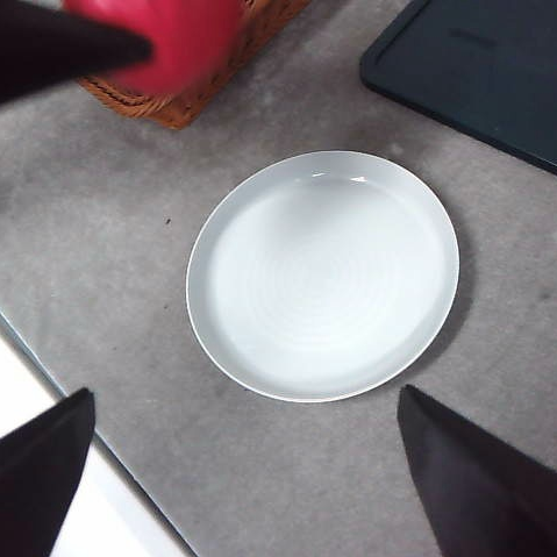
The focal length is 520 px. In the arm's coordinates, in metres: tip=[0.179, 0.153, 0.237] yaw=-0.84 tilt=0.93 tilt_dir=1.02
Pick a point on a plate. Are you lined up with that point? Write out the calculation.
Plate: pixel (321, 273)
Going straight down, the gripper lands at: (380, 503)
Offset right in the picture ≈ -0.022 m
Offset up in the picture ≈ 0.146 m
Picture right, in the arm's axes = (cos(yaw), sin(yaw)) = (cos(-0.84), sin(-0.84)) = (0.667, -0.745)
Picture up, in the arm's axes = (-sin(yaw), cos(yaw)) = (0.745, 0.667)
Move = offset right · picture right + offset up · picture up = -0.022 · (0.667, -0.745) + 0.146 · (0.745, 0.667) = (0.094, 0.114) m
Goal = tip + move = (0.179, 0.153) + (0.094, 0.114) = (0.273, 0.267) m
Length of the move = √(0.094² + 0.114²) = 0.148 m
Lined up (within 0.02 m)? 0.148 ≥ 0.02, so no
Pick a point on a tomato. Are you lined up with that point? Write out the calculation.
Tomato: pixel (170, 40)
Going straight down, the gripper lands at: (380, 503)
Offset right in the picture ≈ -0.045 m
Offset up in the picture ≈ 0.169 m
Picture right, in the arm's axes = (cos(yaw), sin(yaw)) = (cos(-0.84), sin(-0.84)) = (0.667, -0.745)
Picture up, in the arm's axes = (-sin(yaw), cos(yaw)) = (0.745, 0.667)
Move = offset right · picture right + offset up · picture up = -0.045 · (0.667, -0.745) + 0.169 · (0.745, 0.667) = (0.096, 0.146) m
Goal = tip + move = (0.179, 0.153) + (0.096, 0.146) = (0.275, 0.299) m
Length of the move = √(0.096² + 0.146²) = 0.175 m
Lined up (within 0.02 m)? 0.175 ≥ 0.02, so no
